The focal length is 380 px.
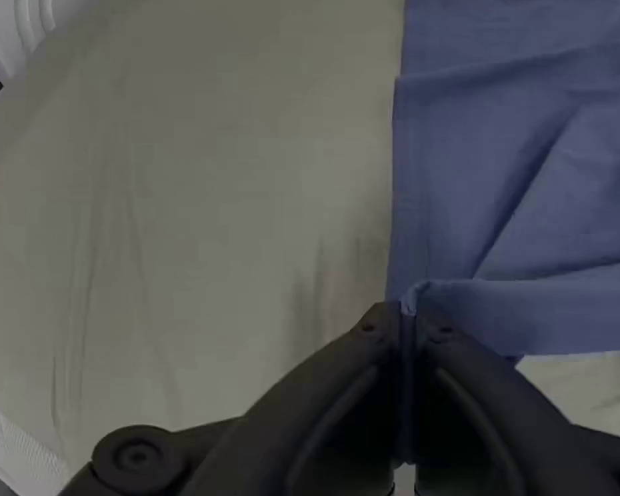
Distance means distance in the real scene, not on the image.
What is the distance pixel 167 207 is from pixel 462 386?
245 mm

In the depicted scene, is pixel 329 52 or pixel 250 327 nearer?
pixel 250 327

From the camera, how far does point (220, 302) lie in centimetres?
22.4

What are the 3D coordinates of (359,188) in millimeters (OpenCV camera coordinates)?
(31, -37, 235)

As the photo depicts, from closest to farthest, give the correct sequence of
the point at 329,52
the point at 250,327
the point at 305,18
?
the point at 250,327 < the point at 329,52 < the point at 305,18

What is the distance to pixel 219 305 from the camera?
223mm

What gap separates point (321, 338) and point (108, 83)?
1.315ft

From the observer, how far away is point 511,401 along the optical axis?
2.58 inches

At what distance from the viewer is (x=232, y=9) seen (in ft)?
1.406

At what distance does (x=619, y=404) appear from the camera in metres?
0.136

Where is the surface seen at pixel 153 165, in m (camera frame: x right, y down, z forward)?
(-0.132, -0.060, 0.298)

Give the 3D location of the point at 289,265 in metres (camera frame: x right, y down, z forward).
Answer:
(-0.012, 0.010, 0.223)

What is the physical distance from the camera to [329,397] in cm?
7.8

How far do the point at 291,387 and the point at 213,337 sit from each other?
0.144m

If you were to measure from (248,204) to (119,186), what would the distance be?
129mm

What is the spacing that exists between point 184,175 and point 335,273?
0.481ft

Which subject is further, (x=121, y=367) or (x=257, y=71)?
(x=257, y=71)

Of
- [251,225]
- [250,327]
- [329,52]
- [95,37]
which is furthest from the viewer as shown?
[95,37]

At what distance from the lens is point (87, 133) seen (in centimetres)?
35.4

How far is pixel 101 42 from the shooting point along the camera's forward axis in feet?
1.595

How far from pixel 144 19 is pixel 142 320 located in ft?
1.604

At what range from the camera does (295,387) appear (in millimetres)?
81
